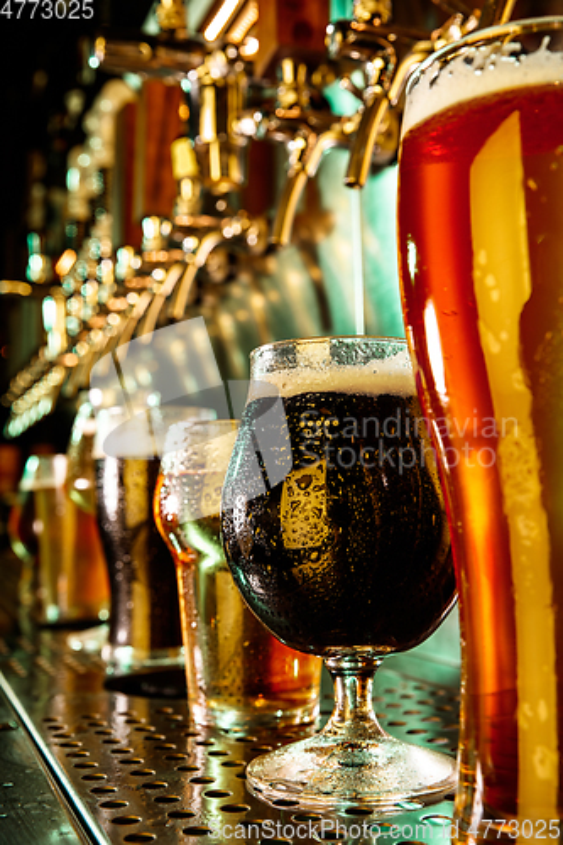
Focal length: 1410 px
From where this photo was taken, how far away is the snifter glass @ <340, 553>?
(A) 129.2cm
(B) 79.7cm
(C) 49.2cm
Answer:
(C)
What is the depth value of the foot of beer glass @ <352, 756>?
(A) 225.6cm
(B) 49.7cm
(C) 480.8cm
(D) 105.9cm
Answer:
(B)
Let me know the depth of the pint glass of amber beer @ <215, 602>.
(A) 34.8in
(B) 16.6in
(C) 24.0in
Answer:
(C)
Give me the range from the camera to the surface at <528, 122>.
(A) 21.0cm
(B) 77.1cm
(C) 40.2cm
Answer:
(C)
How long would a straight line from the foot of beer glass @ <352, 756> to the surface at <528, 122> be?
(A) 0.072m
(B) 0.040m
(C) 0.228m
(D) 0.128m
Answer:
(C)
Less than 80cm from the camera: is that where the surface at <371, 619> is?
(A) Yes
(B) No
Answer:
(A)
